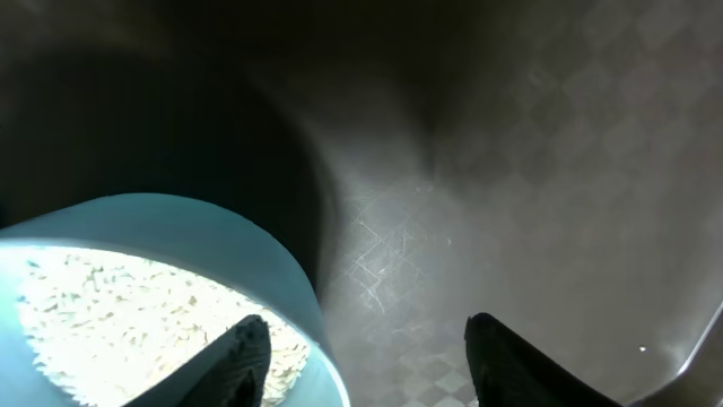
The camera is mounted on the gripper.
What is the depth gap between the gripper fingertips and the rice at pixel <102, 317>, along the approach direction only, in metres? 0.017 metres
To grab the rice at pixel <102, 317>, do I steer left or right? Left
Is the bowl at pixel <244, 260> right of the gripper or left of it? Left
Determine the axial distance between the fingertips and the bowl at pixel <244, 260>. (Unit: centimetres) 0.6 centimetres
